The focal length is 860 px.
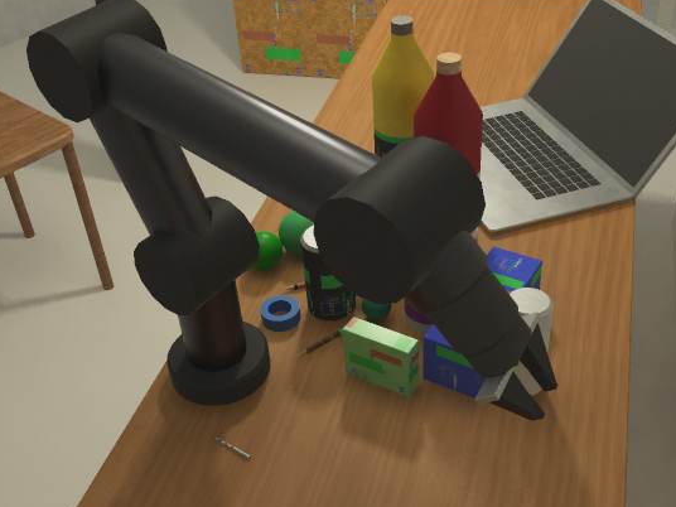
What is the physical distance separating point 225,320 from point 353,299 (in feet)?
0.707

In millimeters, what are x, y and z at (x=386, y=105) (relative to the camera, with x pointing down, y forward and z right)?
(-206, 1198, 67)

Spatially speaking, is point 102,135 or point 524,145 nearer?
point 102,135

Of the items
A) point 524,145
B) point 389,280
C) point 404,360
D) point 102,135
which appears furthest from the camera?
point 524,145

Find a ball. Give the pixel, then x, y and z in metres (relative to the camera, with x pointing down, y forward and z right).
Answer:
[268, 251], at (-0.003, 1.214, -0.099)

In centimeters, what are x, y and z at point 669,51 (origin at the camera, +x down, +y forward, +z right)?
(-31.2, 133.7, 51.0)

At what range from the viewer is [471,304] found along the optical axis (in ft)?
2.256

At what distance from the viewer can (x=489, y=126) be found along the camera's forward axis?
151.5 cm

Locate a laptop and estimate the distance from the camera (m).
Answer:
(592, 119), 1.433 m

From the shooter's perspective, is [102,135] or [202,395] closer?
[102,135]

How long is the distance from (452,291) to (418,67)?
22.47 inches

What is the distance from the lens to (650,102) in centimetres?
134.1

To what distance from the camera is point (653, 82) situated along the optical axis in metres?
1.345

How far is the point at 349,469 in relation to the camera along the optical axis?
952mm

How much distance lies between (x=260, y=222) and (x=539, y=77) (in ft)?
1.970

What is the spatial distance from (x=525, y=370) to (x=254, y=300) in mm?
399

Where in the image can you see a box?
[381,356]

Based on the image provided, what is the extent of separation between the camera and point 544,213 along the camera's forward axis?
1297 mm

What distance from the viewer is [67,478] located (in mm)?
1721

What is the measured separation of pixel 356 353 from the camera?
1.041 m
